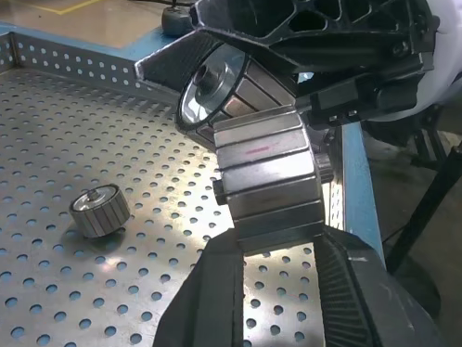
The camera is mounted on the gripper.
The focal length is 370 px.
For this image, determine the depth of the ribbed metal roller @ <269, 178>.
Around 92 mm.
Not the length, the width: how wide is the ribbed metal roller @ <269, 178>?
Best guess: 27 mm.
